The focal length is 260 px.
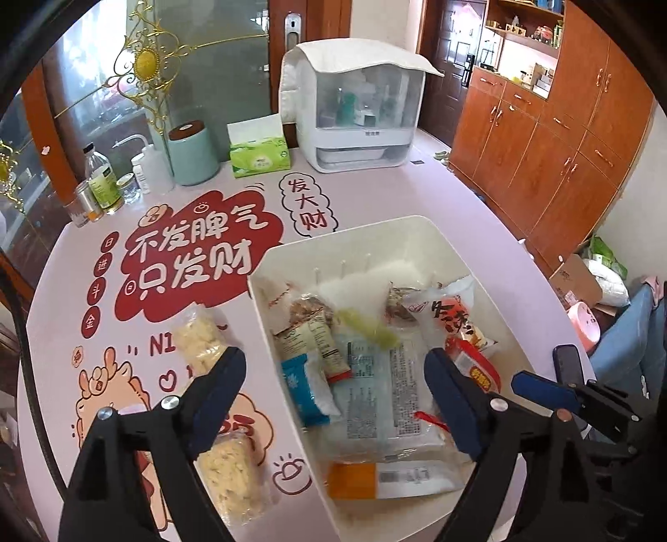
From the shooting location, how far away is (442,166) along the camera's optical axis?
0.595 meters

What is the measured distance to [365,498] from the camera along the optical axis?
173 mm

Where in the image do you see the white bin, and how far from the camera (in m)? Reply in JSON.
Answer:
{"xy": [417, 227], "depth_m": 0.332}

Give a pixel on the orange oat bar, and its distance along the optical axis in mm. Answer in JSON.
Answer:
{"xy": [388, 480], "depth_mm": 180}

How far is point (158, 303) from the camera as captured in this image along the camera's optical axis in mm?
325

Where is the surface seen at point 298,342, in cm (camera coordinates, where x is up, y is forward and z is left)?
(-6.6, 27.2, 3.7)

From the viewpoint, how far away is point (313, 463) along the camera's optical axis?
17.6 cm

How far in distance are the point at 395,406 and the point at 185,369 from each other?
0.253 m

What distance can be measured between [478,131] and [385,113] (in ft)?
5.550

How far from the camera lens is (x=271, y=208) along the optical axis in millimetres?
454

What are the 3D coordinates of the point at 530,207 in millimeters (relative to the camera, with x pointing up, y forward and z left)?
(528, 1336, -1387)

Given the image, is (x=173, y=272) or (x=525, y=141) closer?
(x=173, y=272)

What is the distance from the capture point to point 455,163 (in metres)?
1.882

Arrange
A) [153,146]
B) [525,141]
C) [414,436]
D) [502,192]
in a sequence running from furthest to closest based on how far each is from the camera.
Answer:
1. [502,192]
2. [525,141]
3. [153,146]
4. [414,436]

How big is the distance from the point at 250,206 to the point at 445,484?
1.683 feet

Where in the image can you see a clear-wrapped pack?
(375, 384)

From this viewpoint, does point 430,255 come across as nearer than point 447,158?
Yes

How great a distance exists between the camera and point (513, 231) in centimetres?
154.2

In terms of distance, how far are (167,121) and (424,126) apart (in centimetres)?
309.9

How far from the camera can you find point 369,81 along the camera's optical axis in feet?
1.261

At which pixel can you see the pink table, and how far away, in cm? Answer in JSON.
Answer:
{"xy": [375, 196], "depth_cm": 48.8}
